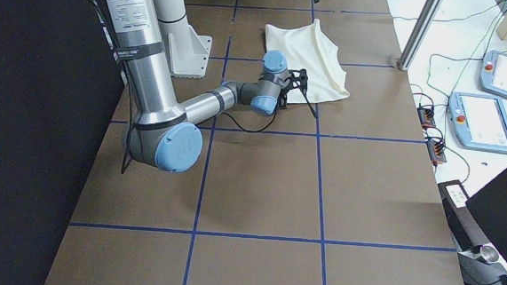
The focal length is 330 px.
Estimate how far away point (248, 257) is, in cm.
97.8
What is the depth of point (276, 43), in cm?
149.9
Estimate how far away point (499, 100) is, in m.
1.43
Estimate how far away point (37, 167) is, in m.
0.93
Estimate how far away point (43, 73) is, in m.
0.92
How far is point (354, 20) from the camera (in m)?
1.64
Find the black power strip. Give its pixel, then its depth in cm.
(436, 147), 128.2 cm
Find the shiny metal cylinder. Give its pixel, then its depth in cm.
(487, 252), 106.3 cm
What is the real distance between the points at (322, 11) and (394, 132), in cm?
79.2
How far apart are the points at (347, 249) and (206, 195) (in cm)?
47.6
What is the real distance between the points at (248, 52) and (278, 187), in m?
0.69
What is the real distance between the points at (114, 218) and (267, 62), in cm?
69.1
